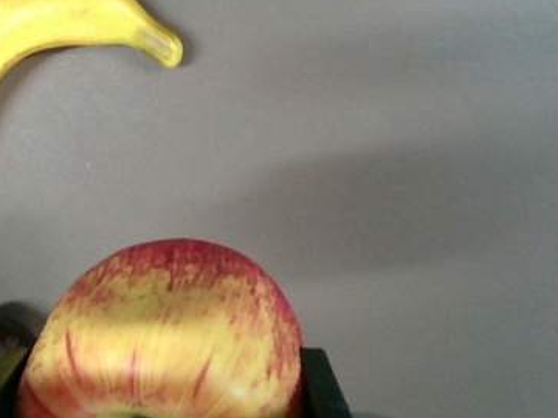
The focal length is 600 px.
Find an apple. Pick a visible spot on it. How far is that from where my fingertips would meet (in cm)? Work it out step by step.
Where the fingertips would meet: at (162, 393), depth ≈ 16.4 cm
Apple: at (158, 400), depth ≈ 12.1 cm
Forward = object depth - fingertip depth = 12.1 - 16.4 = -4.3 cm
Right of the fingertips ≈ 0.2 cm
Down from the fingertips ≈ -1.5 cm
Total distance = √(forward² + right² + down²) = √((-4.3)² + 0.2² + (-1.5)²) = 4.6 cm
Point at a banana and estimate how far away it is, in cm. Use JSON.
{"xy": [56, 8], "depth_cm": 29.7}
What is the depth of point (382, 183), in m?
0.337
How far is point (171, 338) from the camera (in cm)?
12.3
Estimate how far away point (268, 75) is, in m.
0.332
